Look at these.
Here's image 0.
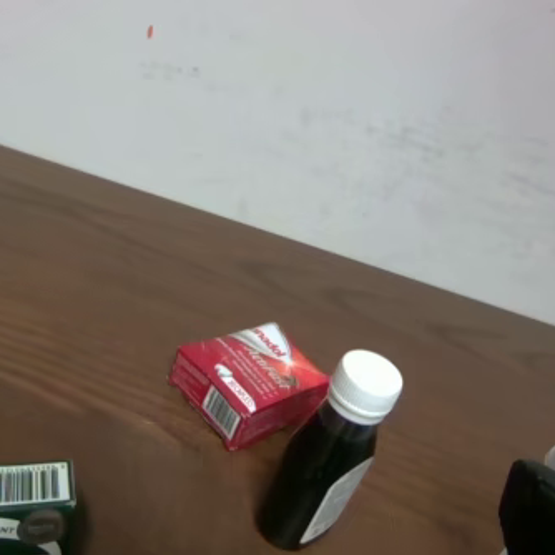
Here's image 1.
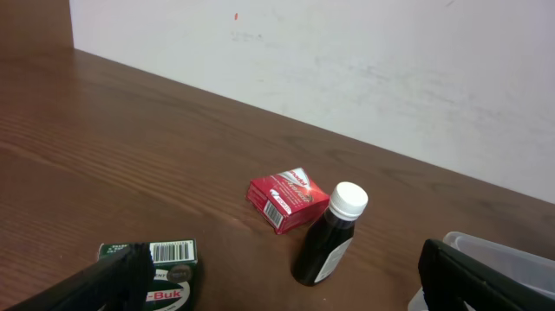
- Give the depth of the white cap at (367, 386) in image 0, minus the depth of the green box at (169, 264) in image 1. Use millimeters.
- 41 mm
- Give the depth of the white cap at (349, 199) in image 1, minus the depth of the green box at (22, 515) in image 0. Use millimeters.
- 39 mm
